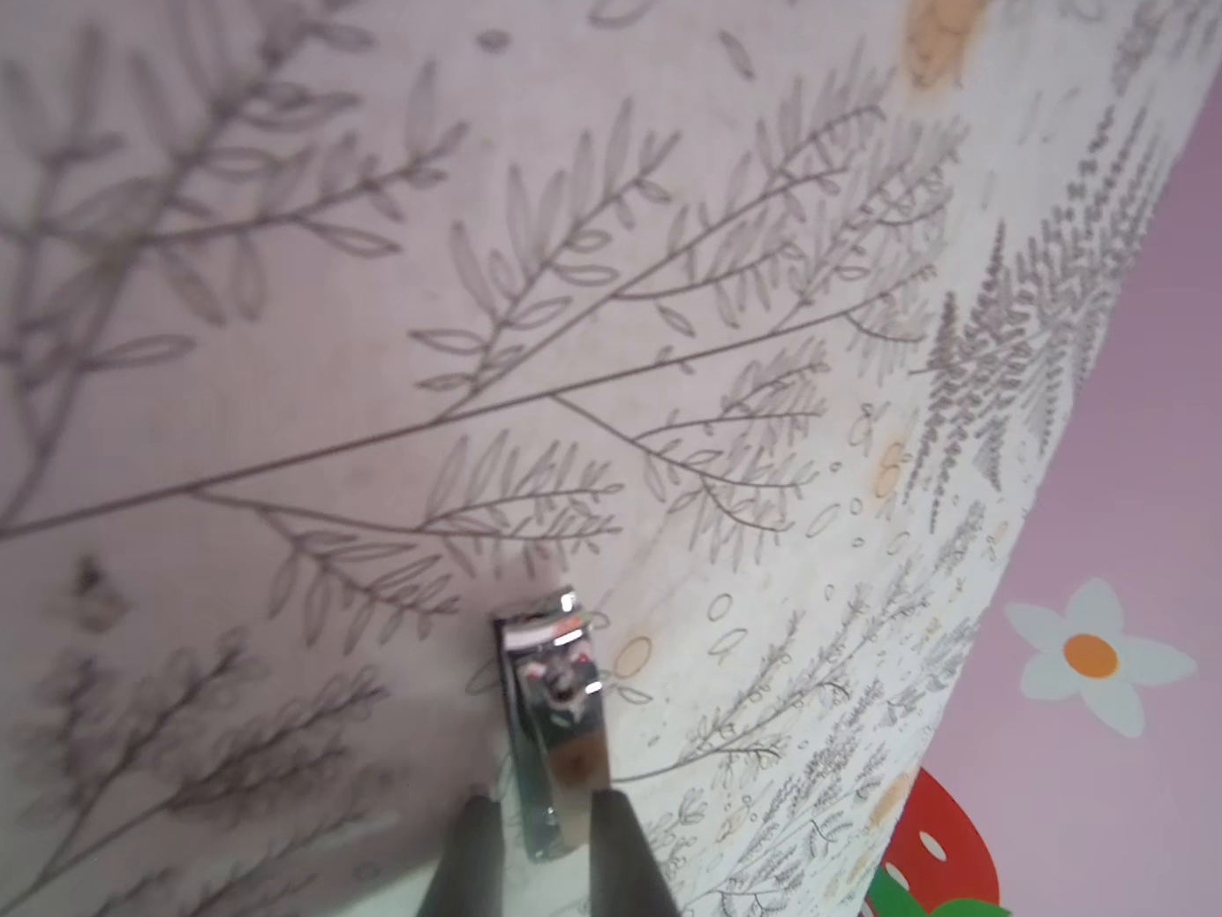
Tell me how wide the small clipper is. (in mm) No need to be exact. 15
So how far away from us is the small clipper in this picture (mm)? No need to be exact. 88
